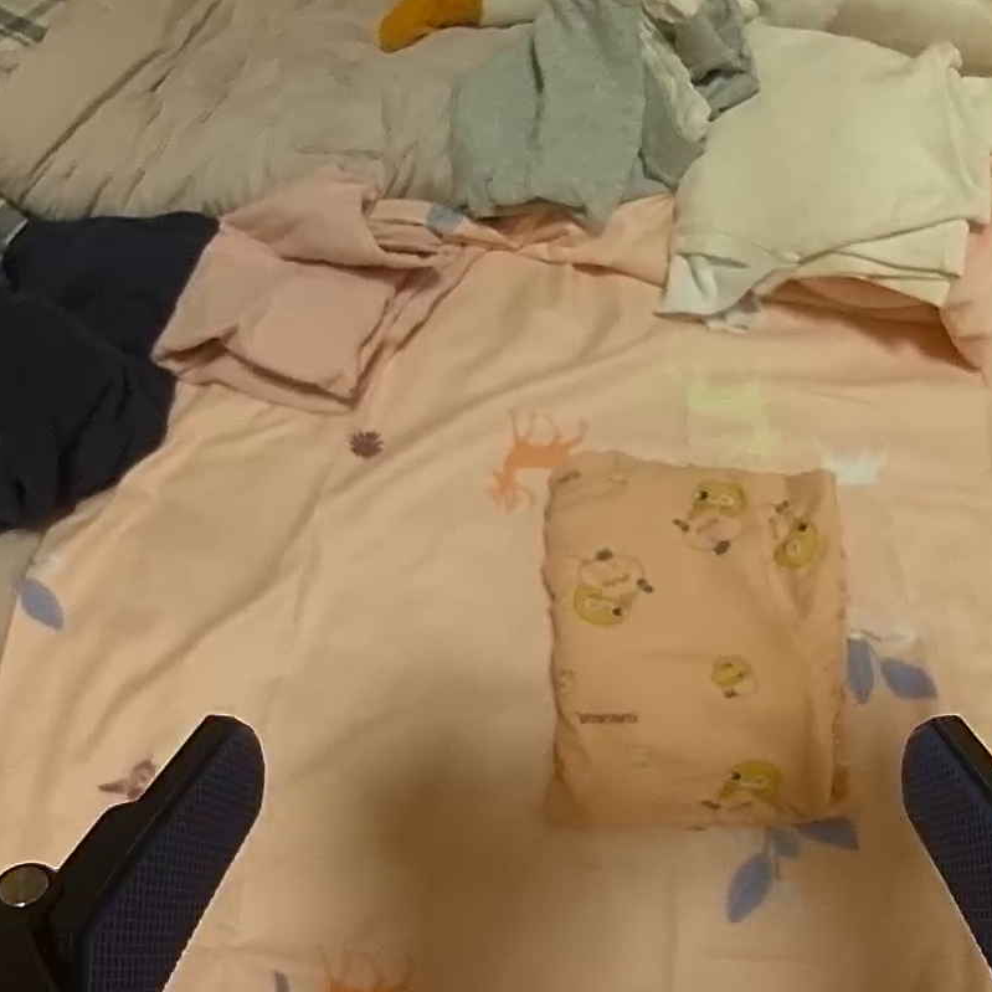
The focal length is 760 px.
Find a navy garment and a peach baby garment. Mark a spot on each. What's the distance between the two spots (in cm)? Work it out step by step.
Navy garment: at (36, 387), depth ≈ 43.0 cm
Peach baby garment: at (699, 590), depth ≈ 44.0 cm
Difference across the image ≈ 47.3 cm
Depth difference = 44.0 − 43.0 = 1.0 cm
Distance = √(difference across the image² + depth difference²) = √(47.3² + 1.0²) = 47.3 cm
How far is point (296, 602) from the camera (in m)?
0.437
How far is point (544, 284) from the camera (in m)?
0.585
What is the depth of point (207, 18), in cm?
71.9
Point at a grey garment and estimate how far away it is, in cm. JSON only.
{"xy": [595, 113], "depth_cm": 59.0}
